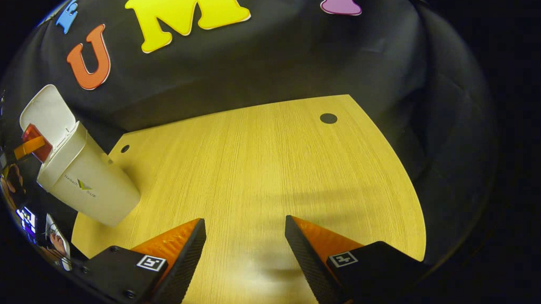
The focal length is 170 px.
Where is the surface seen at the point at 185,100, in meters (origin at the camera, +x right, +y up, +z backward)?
(-0.303, 0.210, -0.532)

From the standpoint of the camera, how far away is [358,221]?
29.4cm

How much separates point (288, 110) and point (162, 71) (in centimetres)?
45.7

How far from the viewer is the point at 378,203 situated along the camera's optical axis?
0.31 metres

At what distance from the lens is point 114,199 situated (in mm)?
283

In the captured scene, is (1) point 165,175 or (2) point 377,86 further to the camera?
(2) point 377,86

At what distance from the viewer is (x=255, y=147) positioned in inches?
18.23

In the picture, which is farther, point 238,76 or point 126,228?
point 238,76

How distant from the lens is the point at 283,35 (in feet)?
1.24

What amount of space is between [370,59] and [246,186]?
0.60 meters

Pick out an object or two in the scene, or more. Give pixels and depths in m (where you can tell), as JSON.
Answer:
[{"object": "bin", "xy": [87, 185]}, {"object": "table", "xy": [264, 172], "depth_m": 0.406}]

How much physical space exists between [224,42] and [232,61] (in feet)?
0.25

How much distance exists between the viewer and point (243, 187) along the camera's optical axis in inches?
15.01

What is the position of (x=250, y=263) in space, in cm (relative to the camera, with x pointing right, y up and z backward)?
(-2.7, -24.3, -26.1)

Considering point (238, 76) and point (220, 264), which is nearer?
point (220, 264)

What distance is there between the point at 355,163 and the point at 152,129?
77.3cm

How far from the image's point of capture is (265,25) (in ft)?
1.14

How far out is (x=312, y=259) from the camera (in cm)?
8.3
